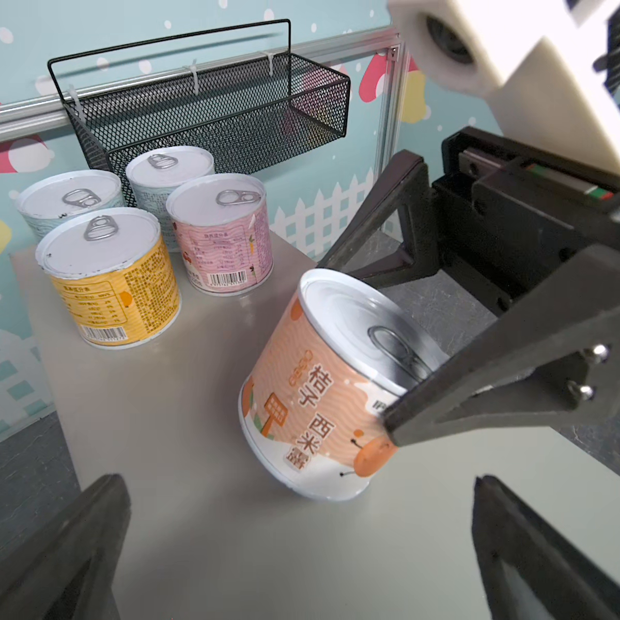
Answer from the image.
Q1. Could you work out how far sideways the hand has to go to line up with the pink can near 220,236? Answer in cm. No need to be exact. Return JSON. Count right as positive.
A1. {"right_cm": -5}

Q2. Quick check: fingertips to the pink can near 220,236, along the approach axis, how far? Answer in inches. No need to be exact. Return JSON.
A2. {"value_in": 7}

